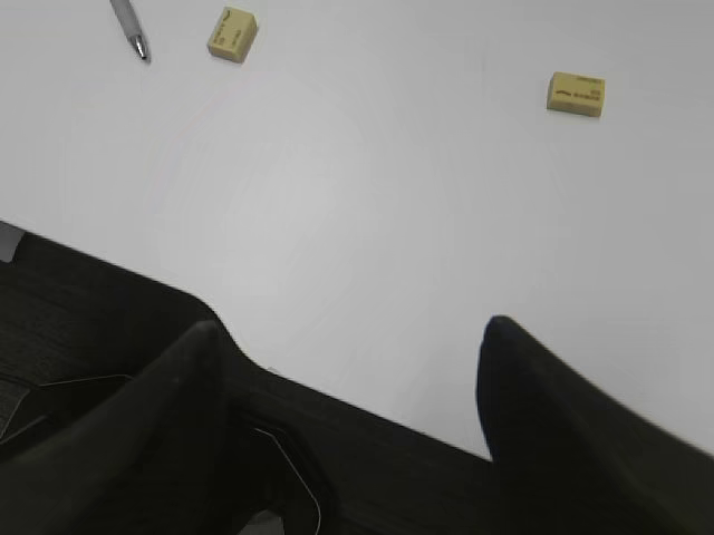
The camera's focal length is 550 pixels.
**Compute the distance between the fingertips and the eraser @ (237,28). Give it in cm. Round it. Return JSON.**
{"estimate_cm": 30}

